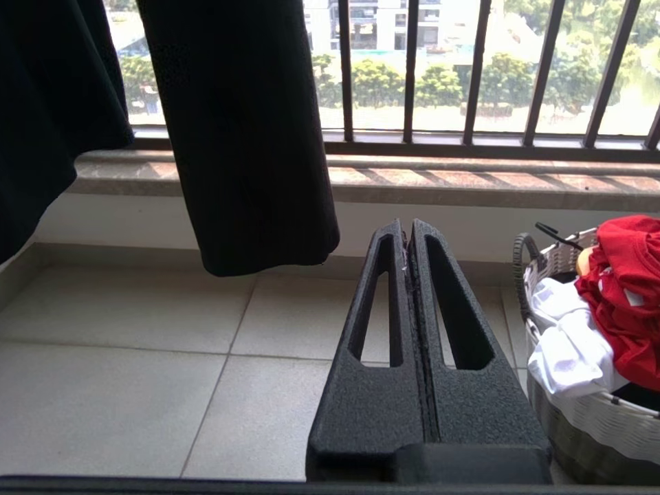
As seen in the photo, which lies farther from the camera: the basket at column 647, row 432 or pixel column 465, row 58?
(a) pixel column 465, row 58 (b) the basket at column 647, row 432
a
What distance separates pixel column 363, row 73 from the camera?
(a) 1.548 metres (b) 0.927 metres
b
In this photo, does pixel column 207, row 318 lie less than 0.6 metres from the point the shot was taken from?
(a) Yes (b) No
b
Which of pixel column 214, row 421 and pixel column 220, row 289 is the camera farther from?
(a) pixel column 220, row 289 (b) pixel column 214, row 421
a
Please report the distance between the lens and pixel column 513, row 231.
(a) 0.461 metres (b) 0.933 metres (c) 1.889 metres (d) 0.228 metres
b
Distance of pixel column 133, row 370 from the lens?
(a) 0.937 metres (b) 1.669 metres
a
Using depth, how far is the basket at column 647, row 432 from pixel column 133, row 370?
(a) 0.887 metres (b) 0.435 metres
a
How far is it from pixel column 513, row 231 over to pixel column 465, row 58?
(a) 0.368 metres (b) 0.092 metres (c) 0.146 metres (d) 0.232 metres
a
